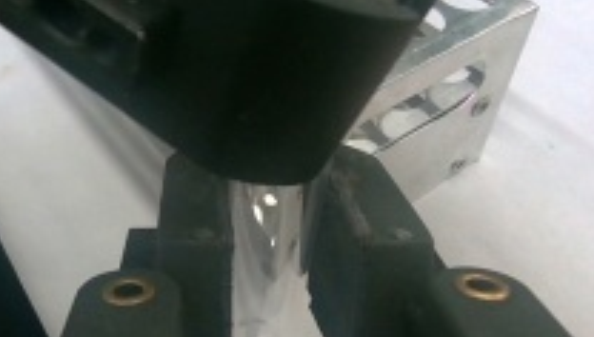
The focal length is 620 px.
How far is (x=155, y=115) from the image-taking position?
0.207 ft

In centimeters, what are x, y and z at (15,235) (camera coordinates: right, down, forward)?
(-11.1, 2.6, 23.2)

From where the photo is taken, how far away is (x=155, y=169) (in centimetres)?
25.8

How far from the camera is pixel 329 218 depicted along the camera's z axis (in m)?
0.089

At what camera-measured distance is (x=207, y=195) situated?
0.087 meters

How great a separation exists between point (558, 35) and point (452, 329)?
295 mm

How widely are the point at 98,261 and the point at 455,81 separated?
0.143 metres

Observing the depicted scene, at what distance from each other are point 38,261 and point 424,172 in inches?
5.88

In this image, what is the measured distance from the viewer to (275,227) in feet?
0.298

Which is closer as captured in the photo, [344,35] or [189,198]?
[344,35]

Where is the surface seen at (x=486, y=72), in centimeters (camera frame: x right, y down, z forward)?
(6.3, -3.2, 22.2)

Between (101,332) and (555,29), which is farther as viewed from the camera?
(555,29)

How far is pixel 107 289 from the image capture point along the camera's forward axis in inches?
2.81

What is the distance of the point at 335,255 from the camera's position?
87mm

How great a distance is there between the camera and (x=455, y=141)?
240 millimetres

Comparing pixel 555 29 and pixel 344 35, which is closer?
pixel 344 35

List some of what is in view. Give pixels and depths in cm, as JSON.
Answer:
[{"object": "silver rack", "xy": [438, 104], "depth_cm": 22.0}]

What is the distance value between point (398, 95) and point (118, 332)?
145 millimetres
